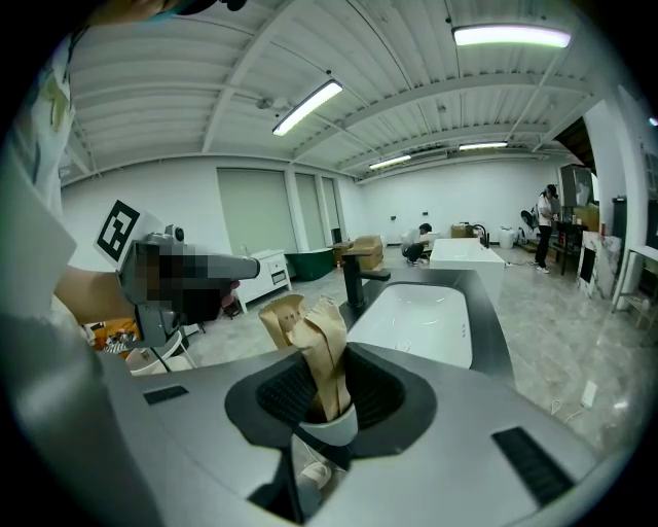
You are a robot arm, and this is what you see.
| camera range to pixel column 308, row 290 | 3.14 m. |
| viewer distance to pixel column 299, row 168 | 3.71 m. |
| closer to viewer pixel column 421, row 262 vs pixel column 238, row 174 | Pixel column 238, row 174. |
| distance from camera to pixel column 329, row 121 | 2.14 m. |
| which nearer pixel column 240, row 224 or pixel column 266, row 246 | Pixel column 240, row 224. |
